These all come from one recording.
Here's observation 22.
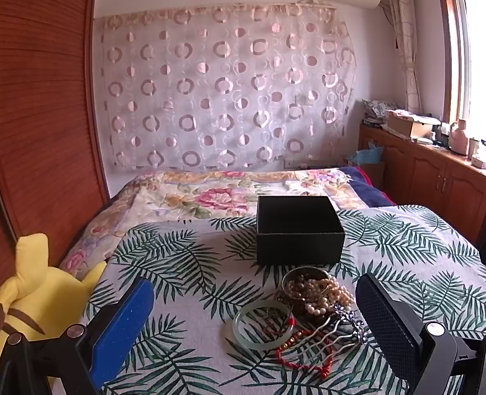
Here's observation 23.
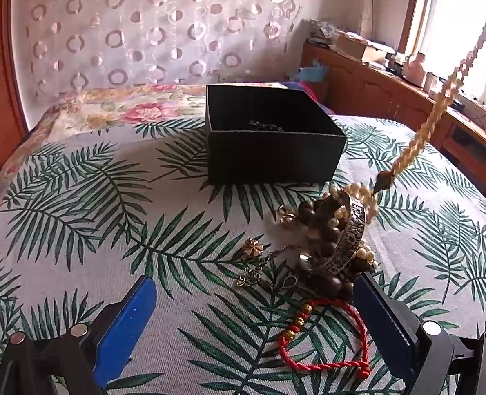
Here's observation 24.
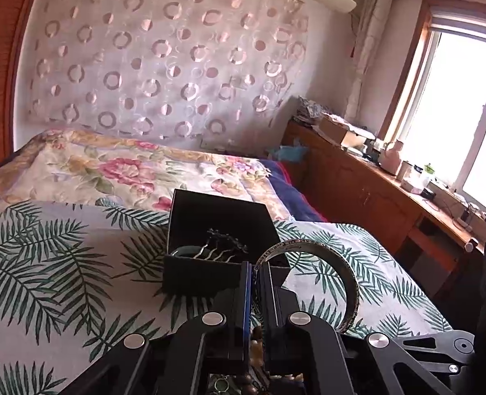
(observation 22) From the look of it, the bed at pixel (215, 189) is 137.2 cm from the camera.
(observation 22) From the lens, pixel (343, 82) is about 198.8 cm away.
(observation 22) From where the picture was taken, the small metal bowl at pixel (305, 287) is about 29.4 cm away.
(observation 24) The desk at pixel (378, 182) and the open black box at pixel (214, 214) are 136.0 cm apart.
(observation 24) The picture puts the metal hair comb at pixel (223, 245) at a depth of 32.4 cm.
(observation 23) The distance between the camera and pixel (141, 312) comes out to 9.1 cm.
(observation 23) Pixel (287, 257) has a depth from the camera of 18.2 cm.
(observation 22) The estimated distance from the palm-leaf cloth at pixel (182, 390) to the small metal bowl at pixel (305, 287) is 19.1 cm.
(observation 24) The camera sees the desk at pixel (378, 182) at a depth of 138.1 cm.
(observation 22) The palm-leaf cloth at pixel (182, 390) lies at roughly 18.8 cm from the camera.
